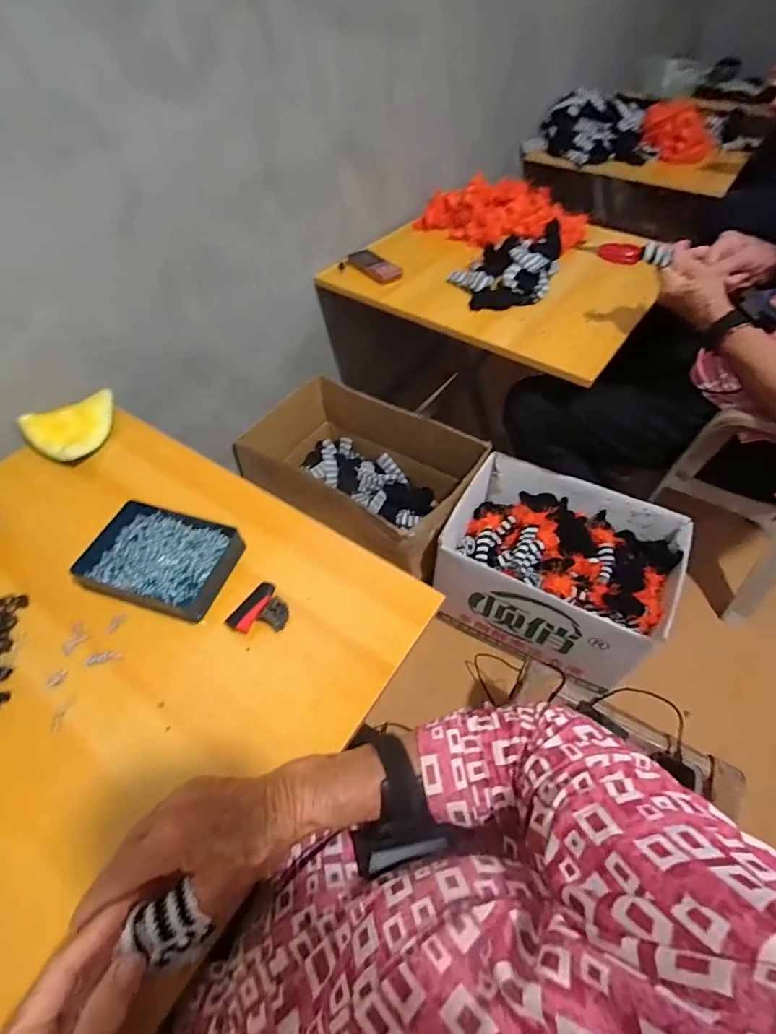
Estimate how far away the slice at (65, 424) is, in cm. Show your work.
Edge pixels: (21, 434), (114, 404)
Real size ≈ 13.3 cm
Apparent size = √((114 - 21)² + (434 - 404)²) = 98 px
Focal length ≈ 460 px
Distance = focal length × real size / apparent size = 460 × 13.3 / 98 = 62.4 cm
